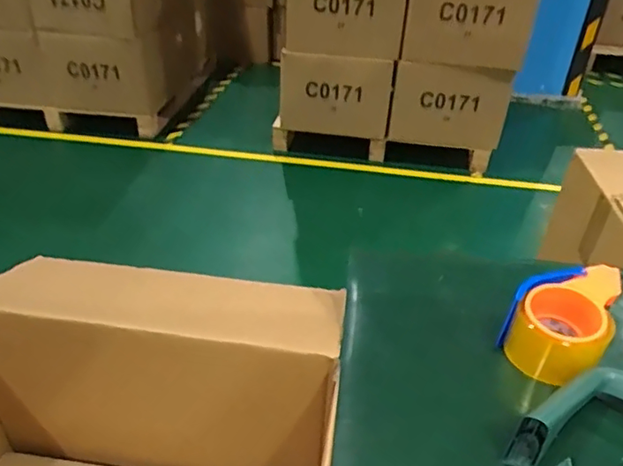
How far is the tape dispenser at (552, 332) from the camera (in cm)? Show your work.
Edge pixels: (499, 333), (615, 332)
Actual span ≈ 12.7 cm
Span in the image = √((615 - 499)² + (333 - 332)²) = 116 px
Focal length ≈ 560 px
Depth = focal length · actual span / span in the image = 560 · 12.7 / 116 = 61.3 cm
